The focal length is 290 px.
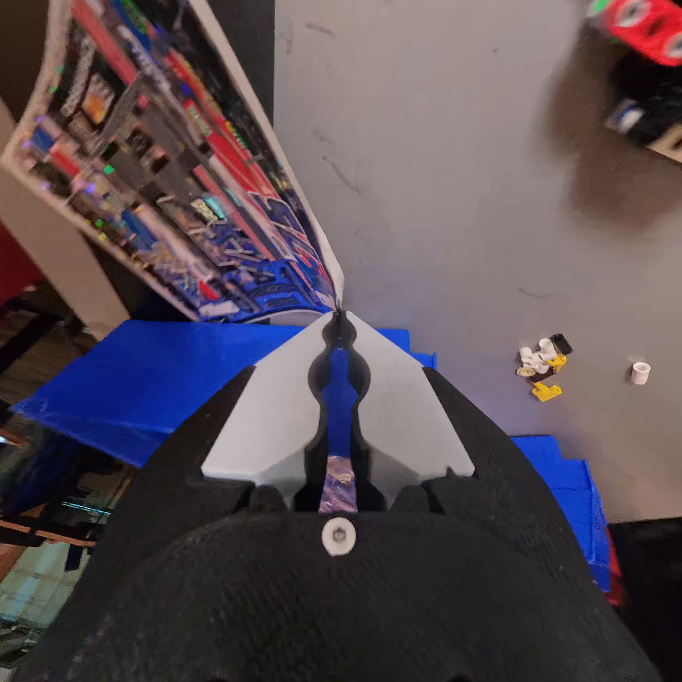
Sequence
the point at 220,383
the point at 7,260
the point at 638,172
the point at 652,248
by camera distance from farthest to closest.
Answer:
the point at 7,260
the point at 220,383
the point at 652,248
the point at 638,172

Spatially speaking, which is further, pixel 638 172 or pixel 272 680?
pixel 638 172

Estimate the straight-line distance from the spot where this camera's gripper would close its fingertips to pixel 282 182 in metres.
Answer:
0.073

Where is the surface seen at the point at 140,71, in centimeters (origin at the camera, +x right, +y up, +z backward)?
(-8.4, 11.4, -12.1)

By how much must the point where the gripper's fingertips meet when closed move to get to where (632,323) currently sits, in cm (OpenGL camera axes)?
(17.4, -0.4, -1.8)

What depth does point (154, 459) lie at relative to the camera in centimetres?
6.7

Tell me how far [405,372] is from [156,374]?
192 millimetres

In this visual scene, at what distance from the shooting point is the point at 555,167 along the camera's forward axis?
0.120m

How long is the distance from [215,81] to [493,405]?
0.296m

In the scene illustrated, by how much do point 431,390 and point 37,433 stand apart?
12.908 feet

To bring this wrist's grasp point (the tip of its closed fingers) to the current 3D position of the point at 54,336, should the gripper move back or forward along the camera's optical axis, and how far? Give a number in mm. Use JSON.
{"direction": "forward", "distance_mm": 1873}

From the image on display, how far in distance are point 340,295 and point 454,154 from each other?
0.267 ft

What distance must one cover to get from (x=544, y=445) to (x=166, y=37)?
37.9cm

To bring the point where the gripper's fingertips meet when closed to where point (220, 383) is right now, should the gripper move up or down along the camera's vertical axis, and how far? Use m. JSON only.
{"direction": "down", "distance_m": 0.043}

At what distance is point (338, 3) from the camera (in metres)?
0.097

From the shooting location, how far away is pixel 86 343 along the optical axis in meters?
1.516

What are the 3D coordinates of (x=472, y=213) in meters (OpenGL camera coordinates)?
(0.065, 0.063, -0.141)

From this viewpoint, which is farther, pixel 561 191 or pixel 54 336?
pixel 54 336

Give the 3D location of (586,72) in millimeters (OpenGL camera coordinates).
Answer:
(84, 92, -98)

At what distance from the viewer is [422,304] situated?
192mm

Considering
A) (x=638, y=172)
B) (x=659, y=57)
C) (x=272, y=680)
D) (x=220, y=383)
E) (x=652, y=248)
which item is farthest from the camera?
(x=220, y=383)

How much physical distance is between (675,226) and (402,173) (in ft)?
0.406

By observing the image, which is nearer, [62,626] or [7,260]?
[62,626]

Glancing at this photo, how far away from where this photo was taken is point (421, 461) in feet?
0.220

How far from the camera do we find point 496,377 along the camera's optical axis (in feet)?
0.771

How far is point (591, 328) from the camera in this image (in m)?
0.179

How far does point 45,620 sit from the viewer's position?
433.6 cm
